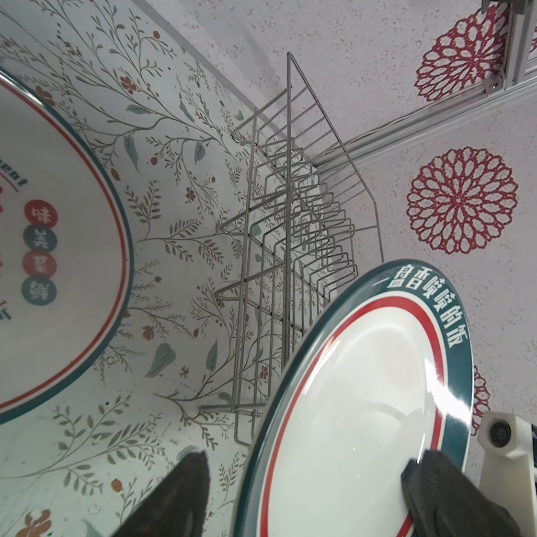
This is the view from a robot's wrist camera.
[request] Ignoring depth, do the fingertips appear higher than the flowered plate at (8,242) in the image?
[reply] no
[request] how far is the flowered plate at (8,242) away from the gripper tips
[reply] 0.232m
